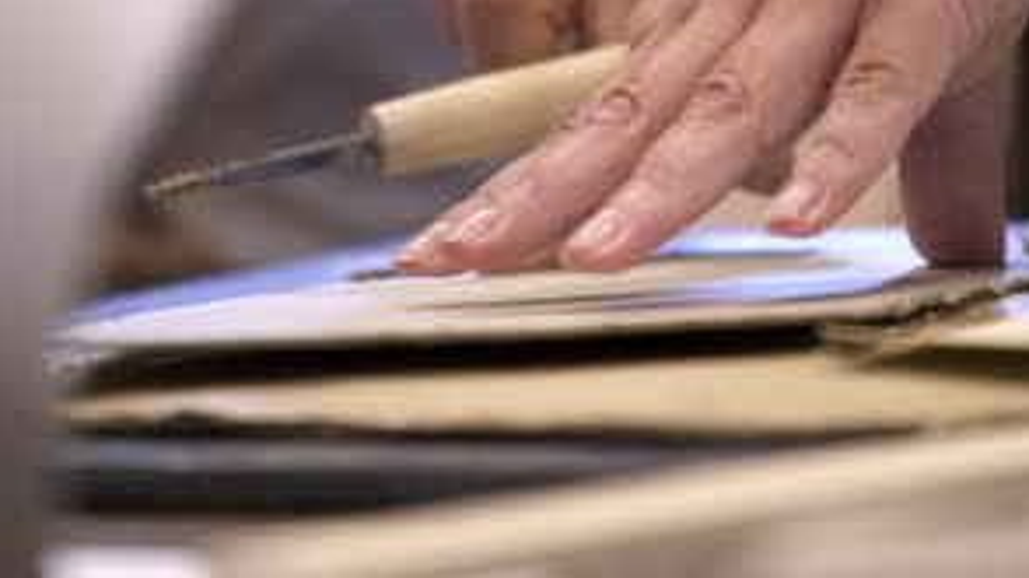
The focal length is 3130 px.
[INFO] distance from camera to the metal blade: 68.9cm
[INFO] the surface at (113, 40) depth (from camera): 35.8cm
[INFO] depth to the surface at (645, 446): 45.5cm
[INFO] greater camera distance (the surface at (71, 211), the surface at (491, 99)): the surface at (491, 99)
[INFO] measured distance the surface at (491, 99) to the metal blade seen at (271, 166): 5.3cm
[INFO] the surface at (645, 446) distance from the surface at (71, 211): 12.1cm
